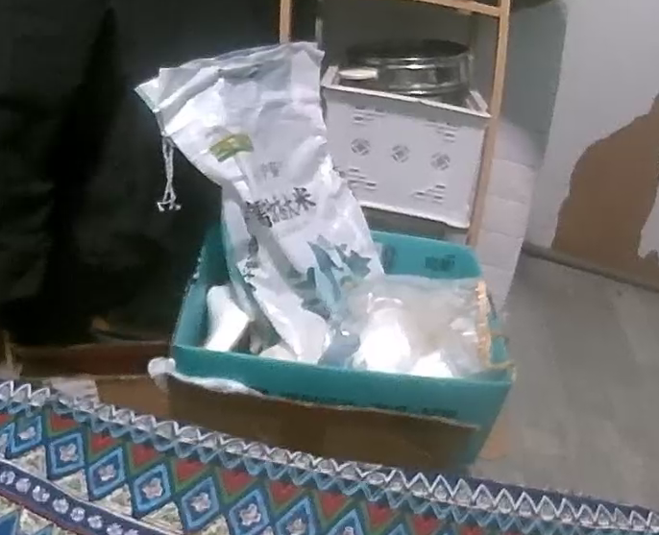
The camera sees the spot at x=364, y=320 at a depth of 25.1 inches.
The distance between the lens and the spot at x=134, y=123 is 25.9 inches.
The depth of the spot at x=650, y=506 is 37.9 inches.
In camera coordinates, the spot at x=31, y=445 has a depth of 15.0 inches.
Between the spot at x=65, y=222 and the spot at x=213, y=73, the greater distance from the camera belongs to the spot at x=65, y=222.
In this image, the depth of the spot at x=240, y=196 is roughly 24.0 inches.
